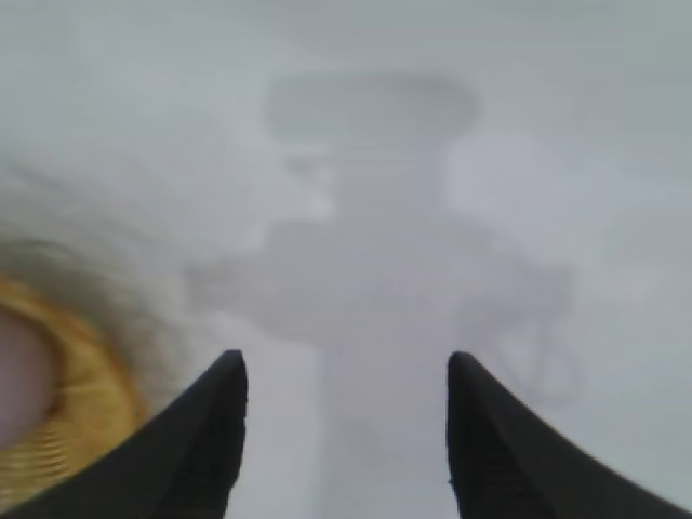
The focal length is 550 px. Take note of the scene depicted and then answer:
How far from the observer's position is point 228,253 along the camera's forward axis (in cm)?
24.2

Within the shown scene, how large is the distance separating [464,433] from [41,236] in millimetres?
212

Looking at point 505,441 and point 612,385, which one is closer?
point 505,441

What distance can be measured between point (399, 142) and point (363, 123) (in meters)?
0.017

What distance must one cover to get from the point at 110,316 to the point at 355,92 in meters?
0.145

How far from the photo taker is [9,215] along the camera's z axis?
0.244m

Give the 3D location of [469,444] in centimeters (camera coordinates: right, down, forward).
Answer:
(2.2, 3.6, 10.3)

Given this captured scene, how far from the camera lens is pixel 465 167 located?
233 mm

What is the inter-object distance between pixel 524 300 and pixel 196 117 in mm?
160

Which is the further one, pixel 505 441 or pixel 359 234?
pixel 359 234

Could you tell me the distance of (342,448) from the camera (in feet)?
0.824

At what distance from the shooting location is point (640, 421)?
0.243 meters

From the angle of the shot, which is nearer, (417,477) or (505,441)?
(505,441)

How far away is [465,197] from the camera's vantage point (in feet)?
0.770

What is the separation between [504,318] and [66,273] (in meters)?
0.193

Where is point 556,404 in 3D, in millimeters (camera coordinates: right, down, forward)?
(90, 69, 244)

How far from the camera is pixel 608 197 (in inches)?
9.15

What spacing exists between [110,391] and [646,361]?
225 mm

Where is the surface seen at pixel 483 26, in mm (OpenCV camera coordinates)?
(54, -90, 226)

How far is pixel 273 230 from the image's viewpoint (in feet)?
0.788

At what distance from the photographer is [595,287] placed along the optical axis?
237 millimetres
